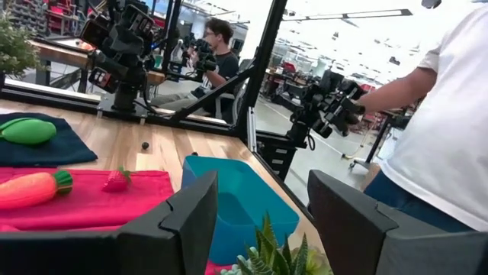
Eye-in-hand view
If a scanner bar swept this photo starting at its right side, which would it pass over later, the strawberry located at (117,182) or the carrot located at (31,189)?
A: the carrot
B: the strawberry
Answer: A
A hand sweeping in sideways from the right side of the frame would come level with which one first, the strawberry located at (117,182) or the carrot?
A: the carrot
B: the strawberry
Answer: B
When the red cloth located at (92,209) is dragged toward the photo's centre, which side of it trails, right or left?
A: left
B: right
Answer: A
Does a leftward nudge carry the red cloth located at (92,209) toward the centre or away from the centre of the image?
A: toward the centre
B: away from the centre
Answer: B
